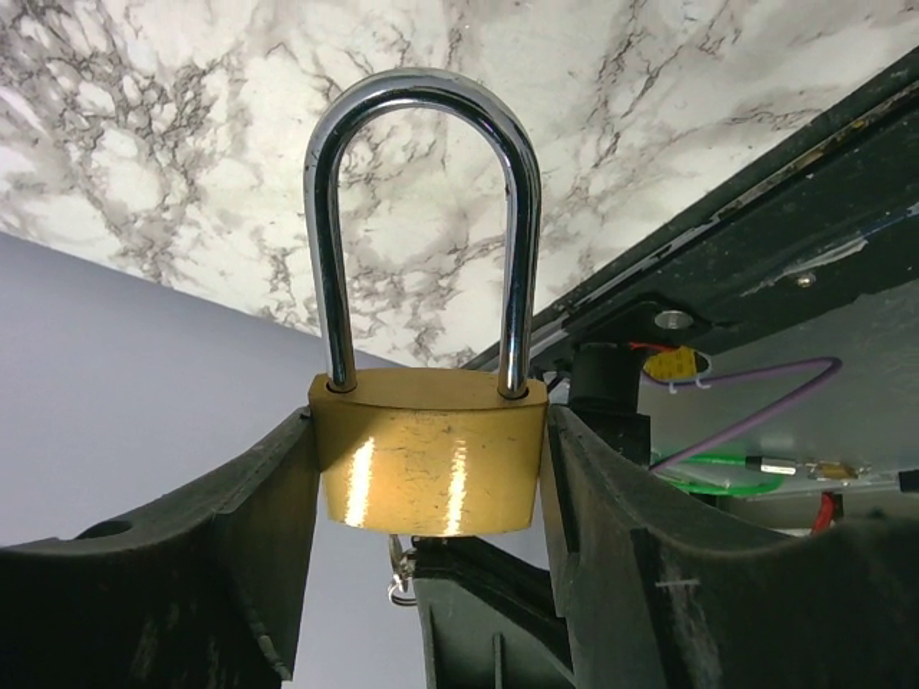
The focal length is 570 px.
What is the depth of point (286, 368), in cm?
69.6
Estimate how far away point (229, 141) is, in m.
0.372
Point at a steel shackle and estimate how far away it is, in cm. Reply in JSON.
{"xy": [397, 89], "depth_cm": 9.6}
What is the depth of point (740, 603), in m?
0.052
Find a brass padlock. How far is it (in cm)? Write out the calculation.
Pixel: (428, 451)
Edge pixels: (318, 304), (532, 300)
Apparent size = sqrt((532 - 318)^2 + (304 - 300)^2) = 214 px
True size: about 4.6 cm
Distance = focal length * true size / apparent size = 570 * 4.6 / 214 = 12.3 cm
